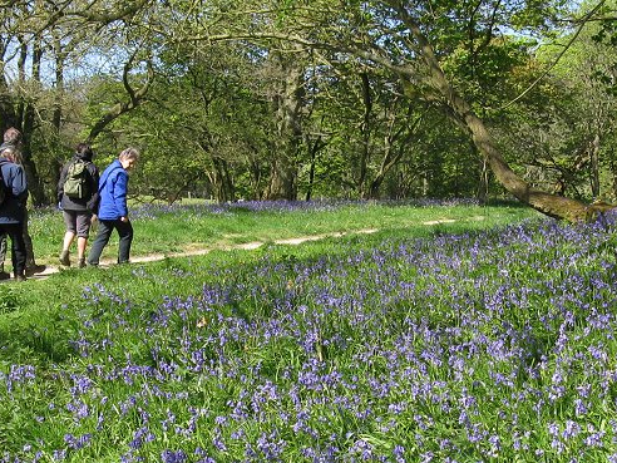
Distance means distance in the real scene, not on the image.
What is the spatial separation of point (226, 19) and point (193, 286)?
6.19 meters

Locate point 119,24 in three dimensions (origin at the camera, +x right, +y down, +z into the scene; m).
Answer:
(-2.19, -2.40, 7.61)

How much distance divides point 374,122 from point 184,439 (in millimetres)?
27844

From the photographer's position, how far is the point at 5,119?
12840 mm

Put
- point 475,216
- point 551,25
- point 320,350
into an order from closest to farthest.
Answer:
point 320,350, point 551,25, point 475,216

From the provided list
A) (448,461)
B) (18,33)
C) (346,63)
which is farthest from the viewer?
(346,63)

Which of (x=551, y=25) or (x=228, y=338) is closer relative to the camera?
(x=228, y=338)

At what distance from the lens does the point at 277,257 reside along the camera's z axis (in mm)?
8726

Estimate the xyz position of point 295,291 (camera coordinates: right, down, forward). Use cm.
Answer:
(-11, 51, 564)

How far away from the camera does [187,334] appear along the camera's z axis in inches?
185

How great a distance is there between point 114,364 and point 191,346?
521 millimetres

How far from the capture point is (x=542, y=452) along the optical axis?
258 cm

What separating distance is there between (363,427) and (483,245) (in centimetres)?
441

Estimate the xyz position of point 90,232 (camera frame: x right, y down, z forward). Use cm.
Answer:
(-526, 3, 1583)

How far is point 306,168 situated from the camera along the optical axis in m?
32.0

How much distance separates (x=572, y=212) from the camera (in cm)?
859

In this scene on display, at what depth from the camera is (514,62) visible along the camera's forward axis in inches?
959

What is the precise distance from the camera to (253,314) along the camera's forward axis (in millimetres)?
5033

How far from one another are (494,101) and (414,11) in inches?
570

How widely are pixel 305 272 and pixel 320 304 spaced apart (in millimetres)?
1524

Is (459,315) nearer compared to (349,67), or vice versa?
(459,315)

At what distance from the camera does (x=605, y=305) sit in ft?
13.6

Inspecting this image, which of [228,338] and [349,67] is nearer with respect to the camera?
[228,338]
